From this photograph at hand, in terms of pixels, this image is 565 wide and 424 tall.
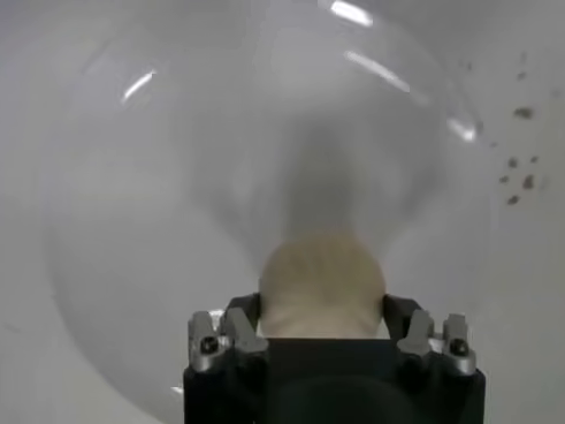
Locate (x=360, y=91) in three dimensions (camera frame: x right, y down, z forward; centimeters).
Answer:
(5.9, -9.0, 28.1)

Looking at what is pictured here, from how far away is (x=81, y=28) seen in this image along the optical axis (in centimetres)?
29.0

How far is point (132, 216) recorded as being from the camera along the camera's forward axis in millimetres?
282

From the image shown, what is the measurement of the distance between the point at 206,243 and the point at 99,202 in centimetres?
8.1

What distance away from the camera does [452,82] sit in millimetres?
289

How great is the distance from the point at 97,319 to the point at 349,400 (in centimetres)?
21.7

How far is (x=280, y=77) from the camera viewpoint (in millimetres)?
280

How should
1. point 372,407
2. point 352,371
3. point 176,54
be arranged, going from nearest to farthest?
point 372,407
point 352,371
point 176,54

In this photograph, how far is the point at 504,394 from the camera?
28.5cm

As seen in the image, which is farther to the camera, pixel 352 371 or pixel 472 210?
pixel 472 210

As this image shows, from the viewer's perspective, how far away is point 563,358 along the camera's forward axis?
0.29 meters

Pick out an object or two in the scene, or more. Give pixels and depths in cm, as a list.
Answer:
- plate (139,232): 28.2 cm

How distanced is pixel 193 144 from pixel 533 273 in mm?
283

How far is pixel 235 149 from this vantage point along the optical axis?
28.4cm

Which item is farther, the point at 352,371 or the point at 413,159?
the point at 413,159

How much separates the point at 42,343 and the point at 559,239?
40.7cm

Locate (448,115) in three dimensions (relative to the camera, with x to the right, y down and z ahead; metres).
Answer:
(0.125, -0.073, 0.277)

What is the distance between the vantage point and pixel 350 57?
0.28m
